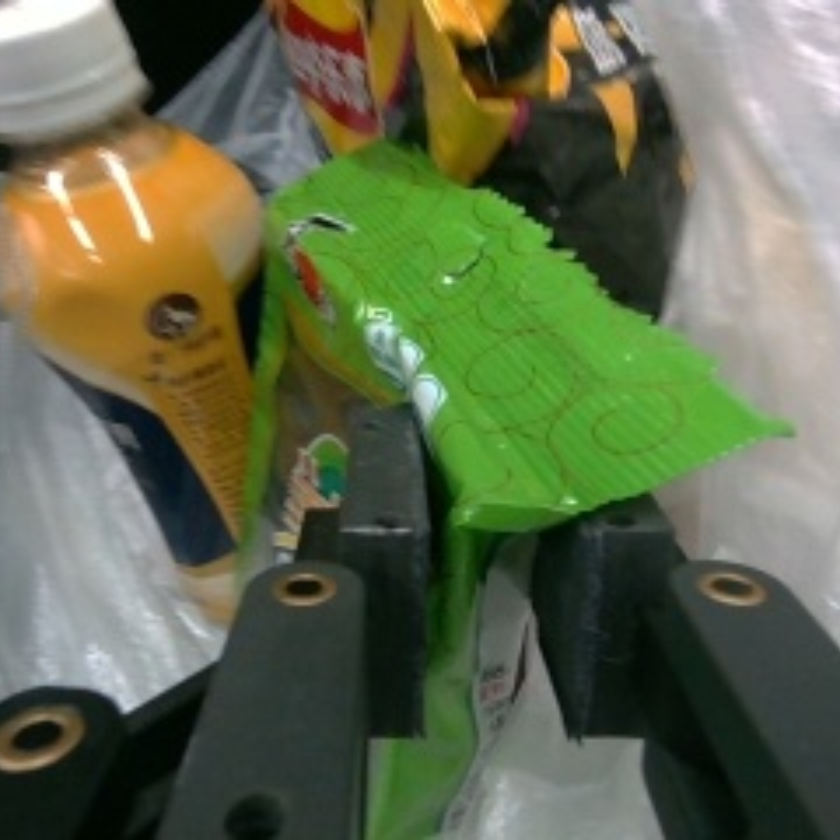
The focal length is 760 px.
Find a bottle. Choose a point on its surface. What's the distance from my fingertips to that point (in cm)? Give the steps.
Where the fingertips would meet: pixel (464, 464), depth: about 11.2 cm
Bottle: pixel (124, 232), depth: about 14.4 cm
Ahead = object depth - fingertip depth = 14.4 - 11.2 = 3.2 cm
Right of the fingertips: about -6.2 cm
Down from the fingertips: about -4.2 cm
Straight-line distance = sqrt(ahead^2 + right^2 + down^2) = sqrt(3.2^2 + (-6.2)^2 + (-4.2)^2) = 8.1 cm
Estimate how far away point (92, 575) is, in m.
0.248
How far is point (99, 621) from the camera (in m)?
0.235
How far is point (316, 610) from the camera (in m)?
0.067
